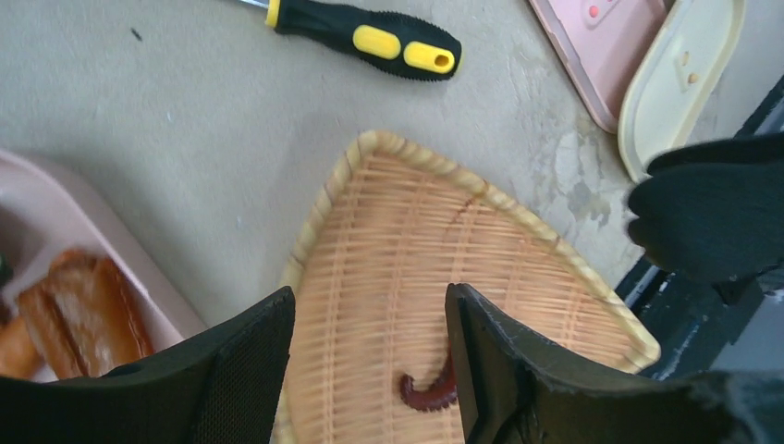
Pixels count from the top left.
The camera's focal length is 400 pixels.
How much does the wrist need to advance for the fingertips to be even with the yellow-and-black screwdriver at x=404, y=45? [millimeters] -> 119 millimeters
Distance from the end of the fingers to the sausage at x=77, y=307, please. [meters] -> 0.122 meters
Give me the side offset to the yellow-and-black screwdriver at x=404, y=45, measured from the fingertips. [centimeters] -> right: 1.1 centimeters
